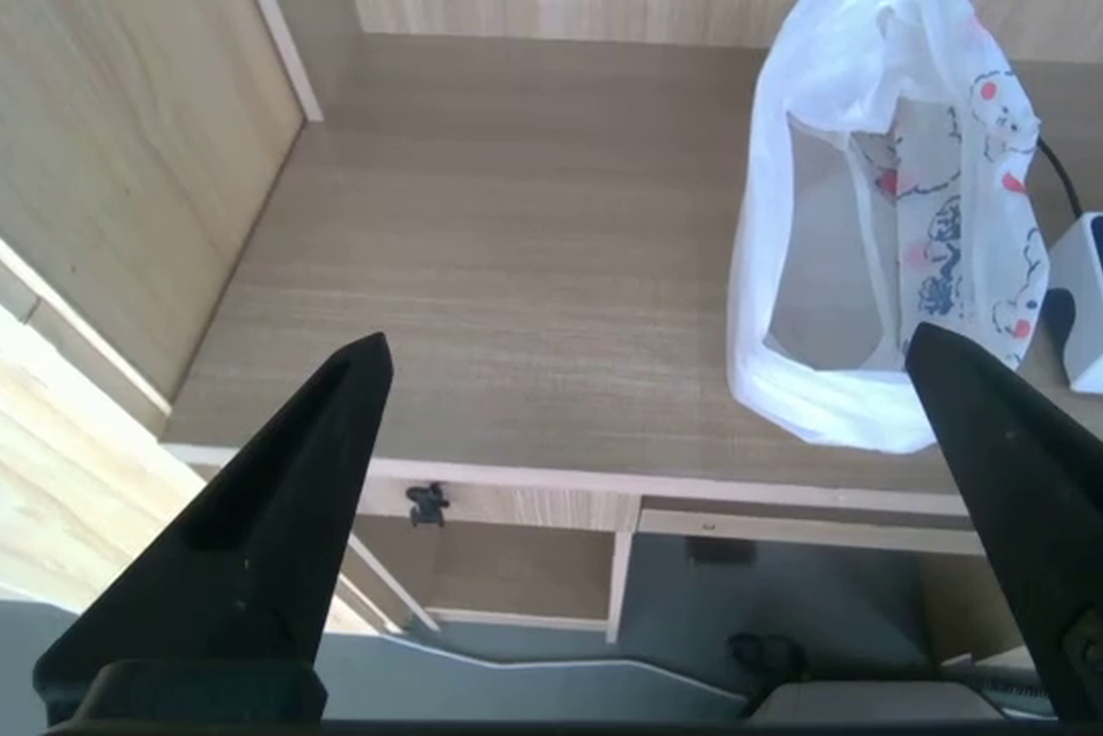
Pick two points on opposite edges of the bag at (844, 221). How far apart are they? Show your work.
Actual span ≈ 17.5 cm
Opposite edges: (741, 216), (1037, 231)
Span in pixels = √((1037 - 741)² + (231 - 216)²) = 296 px
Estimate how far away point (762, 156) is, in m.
0.402
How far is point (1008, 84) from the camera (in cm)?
43.1
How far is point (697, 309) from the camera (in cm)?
47.9
